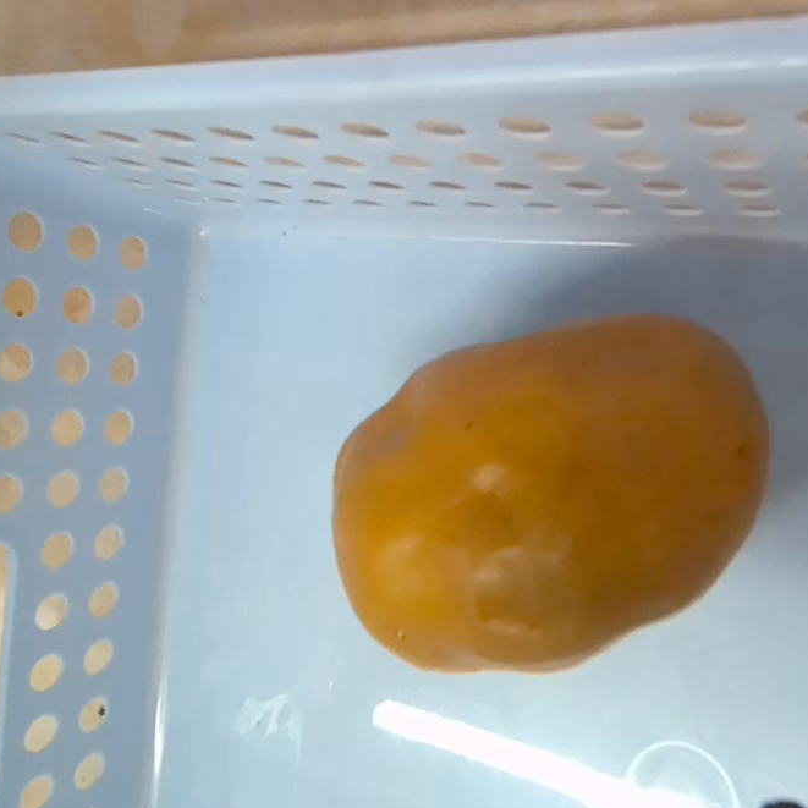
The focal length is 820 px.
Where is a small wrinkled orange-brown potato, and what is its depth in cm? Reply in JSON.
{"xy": [553, 478], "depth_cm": 13.3}
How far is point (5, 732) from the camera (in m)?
0.207
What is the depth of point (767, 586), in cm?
17.3
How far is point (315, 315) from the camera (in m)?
0.223
